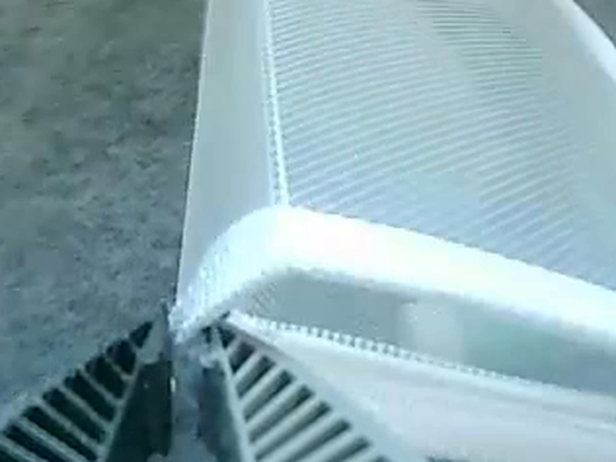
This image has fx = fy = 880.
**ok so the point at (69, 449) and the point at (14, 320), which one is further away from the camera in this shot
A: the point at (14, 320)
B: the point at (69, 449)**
A

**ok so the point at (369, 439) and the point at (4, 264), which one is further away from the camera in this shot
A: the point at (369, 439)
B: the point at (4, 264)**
B

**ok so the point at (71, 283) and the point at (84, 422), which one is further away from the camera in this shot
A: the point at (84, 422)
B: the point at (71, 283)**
B

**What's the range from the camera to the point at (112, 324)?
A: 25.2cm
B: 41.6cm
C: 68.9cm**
A

